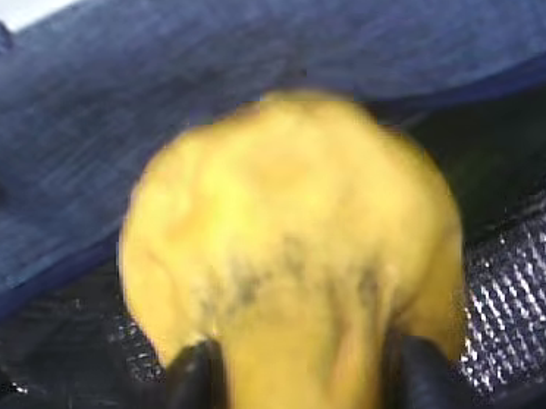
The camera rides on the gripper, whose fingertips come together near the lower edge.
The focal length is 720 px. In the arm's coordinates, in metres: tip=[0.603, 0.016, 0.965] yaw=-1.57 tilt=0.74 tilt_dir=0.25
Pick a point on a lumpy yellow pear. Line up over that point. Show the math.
Lumpy yellow pear: at (278, 235)
Going straight down, the gripper lands at: (303, 389)
Offset right in the picture ~ 0.001 m
Offset up in the picture ~ 0.020 m
Picture right, in the arm's axes = (cos(yaw), sin(yaw)) = (cos(-1.57), sin(-1.57)) = (0.001, -1.000)
Picture up, in the arm's axes = (-sin(yaw), cos(yaw)) = (1.000, 0.001)
Move = offset right * picture right + offset up * picture up = 0.001 * (0.001, -1.000) + 0.020 * (1.000, 0.001) = (0.020, -0.001) m
Goal = tip + move = (0.603, 0.016) + (0.020, -0.001) = (0.623, 0.015) m
Distance to move = sqrt(0.020**2 + (-0.001)**2) = 0.02002 m
Lined up before moving (within 0.02 m)? 0.02002 >= 0.02, so no
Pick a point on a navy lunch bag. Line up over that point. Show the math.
Navy lunch bag: at (352, 0)
Going straight down, the gripper lands at: (303, 389)
Offset right in the picture ~ 0.013 m
Offset up in the picture ~ 0.059 m
Picture right, in the arm's axes = (cos(yaw), sin(yaw)) = (cos(-1.57), sin(-1.57)) = (0.001, -1.000)
Picture up, in the arm's axes = (-sin(yaw), cos(yaw)) = (1.000, 0.001)
Move = offset right * picture right + offset up * picture up = 0.013 * (0.001, -1.000) + 0.059 * (1.000, 0.001) = (0.059, -0.013) m
Goal = tip + move = (0.603, 0.016) + (0.059, -0.013) = (0.662, 0.003) m
Distance to move = sqrt(0.059**2 + (-0.013)**2) = 0.060 m
Lined up before moving (within 0.02 m)? 0.060 >= 0.02, so no
